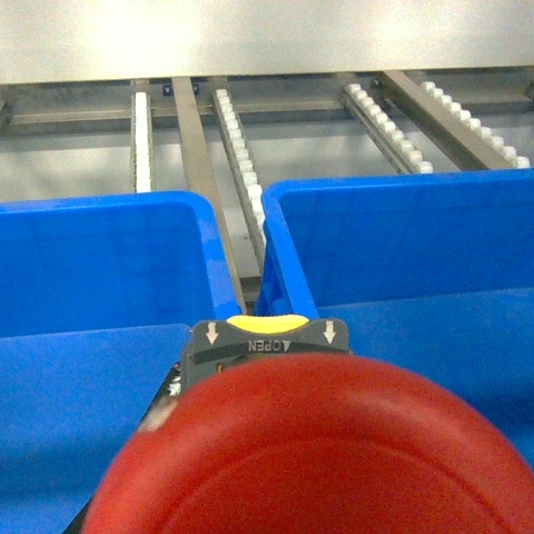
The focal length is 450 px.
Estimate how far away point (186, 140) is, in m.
0.735
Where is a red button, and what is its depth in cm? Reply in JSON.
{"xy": [316, 456], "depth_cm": 6.9}
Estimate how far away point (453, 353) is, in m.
0.457
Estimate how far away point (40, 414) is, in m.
0.399
